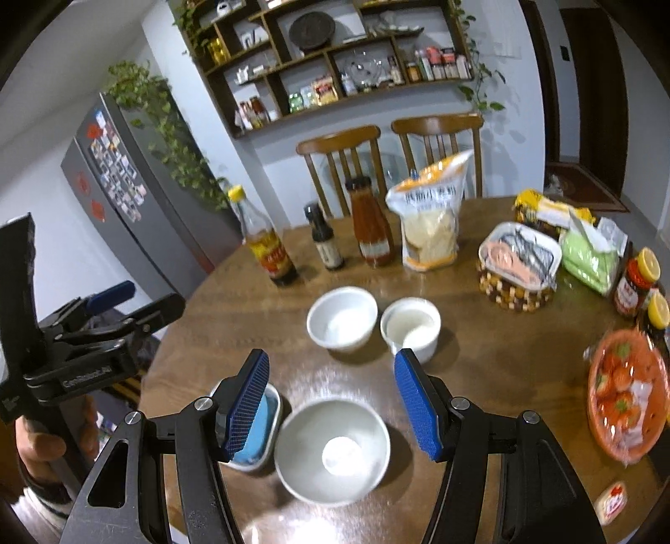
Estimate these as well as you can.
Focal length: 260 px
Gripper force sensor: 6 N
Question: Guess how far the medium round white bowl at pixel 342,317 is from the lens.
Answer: That's 45.7 centimetres.

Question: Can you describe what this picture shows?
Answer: A gripper with blue pads reaches over a wooden dining table holding white bowls, bottles and packaged food, with chairs, wall shelves and a fridge behind it.

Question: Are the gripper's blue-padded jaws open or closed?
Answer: Open

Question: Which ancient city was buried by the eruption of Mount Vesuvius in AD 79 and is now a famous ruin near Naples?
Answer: Pompeii

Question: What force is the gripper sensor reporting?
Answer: The gripper force sensor reports 6 N.

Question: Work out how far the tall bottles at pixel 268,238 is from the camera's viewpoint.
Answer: Looks like 50.8 centimetres.

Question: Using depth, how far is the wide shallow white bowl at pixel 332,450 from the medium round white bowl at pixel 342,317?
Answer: About 23.0 centimetres apart.

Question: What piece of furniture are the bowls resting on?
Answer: A wooden table

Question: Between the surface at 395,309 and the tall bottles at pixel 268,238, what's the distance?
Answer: Roughly 29.2 centimetres in a straight line.

